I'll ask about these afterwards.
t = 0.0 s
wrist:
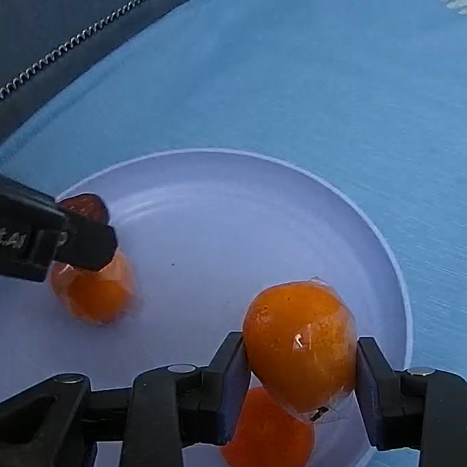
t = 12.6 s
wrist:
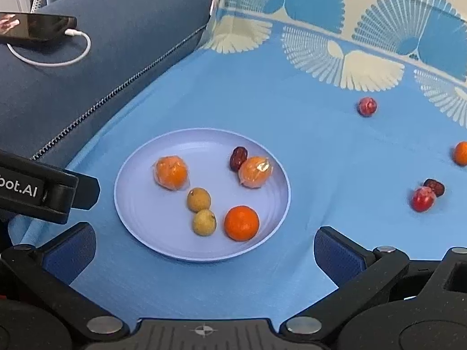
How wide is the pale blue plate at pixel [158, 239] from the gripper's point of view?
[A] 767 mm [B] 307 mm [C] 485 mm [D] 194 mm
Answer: [D]
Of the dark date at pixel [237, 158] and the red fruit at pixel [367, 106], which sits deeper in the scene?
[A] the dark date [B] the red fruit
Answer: [B]
